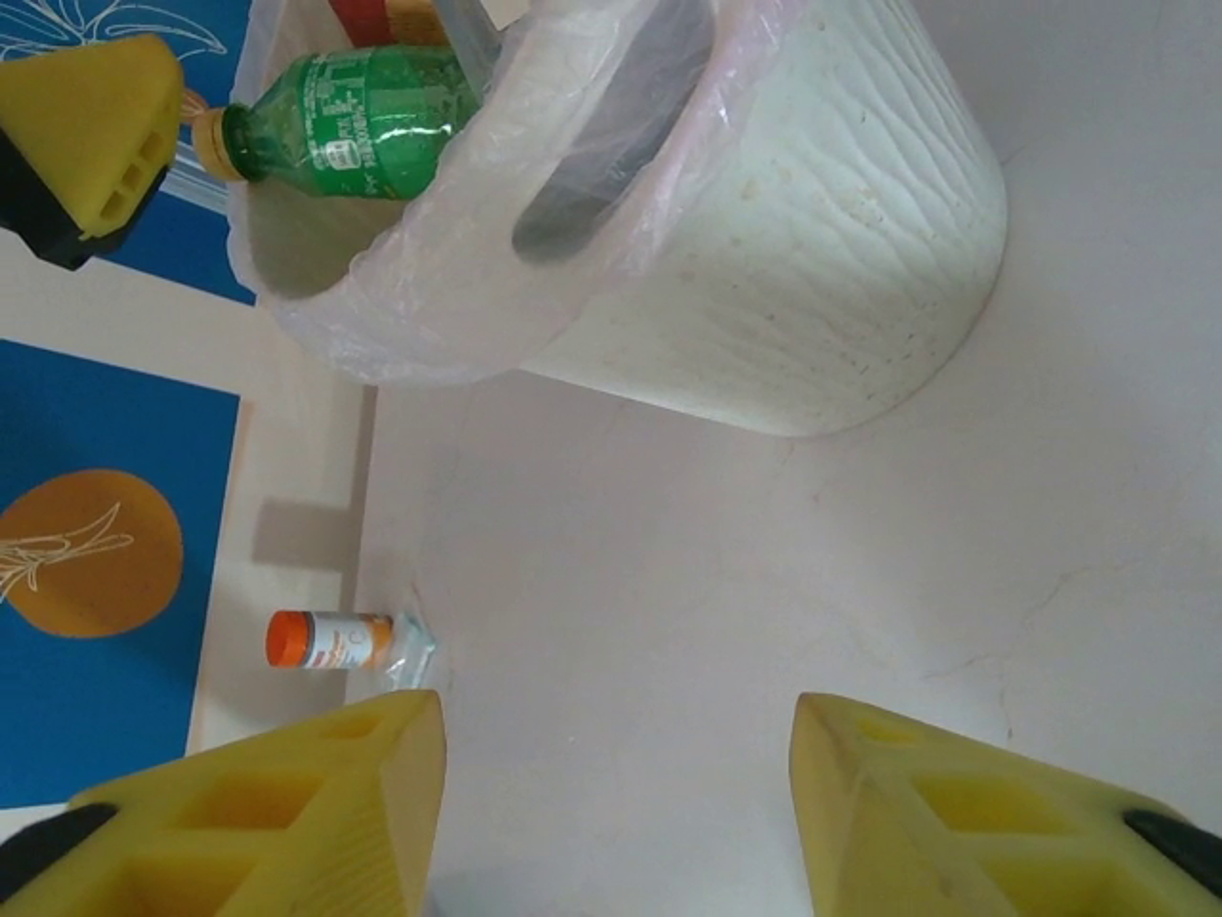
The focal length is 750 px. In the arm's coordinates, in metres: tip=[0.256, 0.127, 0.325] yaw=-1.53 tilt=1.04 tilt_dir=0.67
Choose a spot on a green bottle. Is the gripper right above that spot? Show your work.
Green bottle: at (354, 123)
Where the gripper would land: (1153, 706)
Offset right in the image ≈ -0.170 m
Offset up in the image ≈ 0.214 m
Image right, in the arm's axes = (cos(yaw), sin(yaw)) = (cos(-1.53), sin(-1.53)) = (0.041, -0.999)
Image up, in the arm's axes = (-sin(yaw), cos(yaw)) = (0.999, 0.041)
Move = offset right × image right + offset up × image up = -0.170 × (0.041, -0.999) + 0.214 × (0.999, 0.041) = (0.207, 0.179) m
Target = tip + move = (0.256, 0.127) + (0.207, 0.179) = (0.463, 0.306) m
Distance to move = √(0.207² + 0.179²) = 0.274 m
Lined up (within 0.02 m)? 0.274 ≥ 0.02, so no
